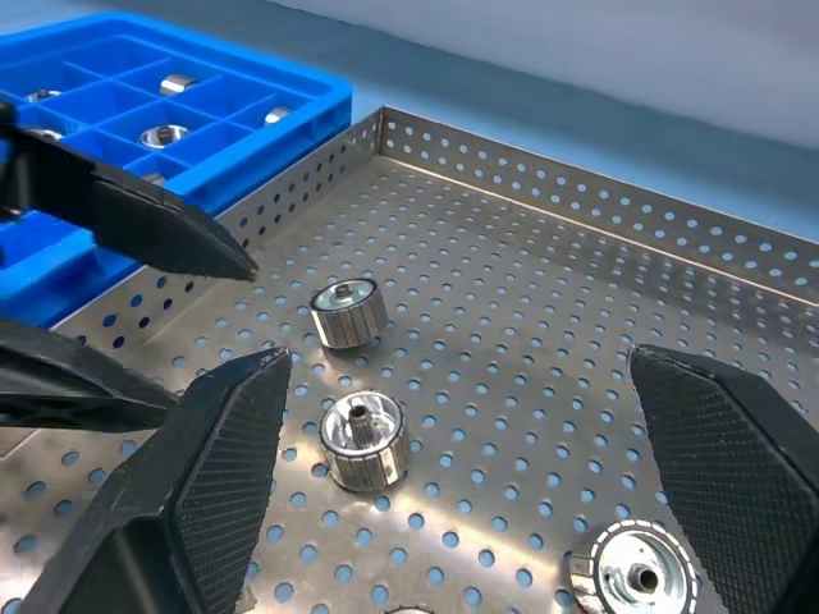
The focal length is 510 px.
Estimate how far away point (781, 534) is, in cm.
6.1
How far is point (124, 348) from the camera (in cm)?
24.5
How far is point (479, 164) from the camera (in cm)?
38.2
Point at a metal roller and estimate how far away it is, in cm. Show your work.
Position in the image: (348, 310)
Endpoints: (316, 324), (383, 302)
Apparent size = √((383 − 316)² + (324 − 302)²) = 71 px
Physical size ≈ 3.5 cm
Depth = focal length × physical size ÷ apparent size = 510 × 3.5 ÷ 71 = 25.1 cm
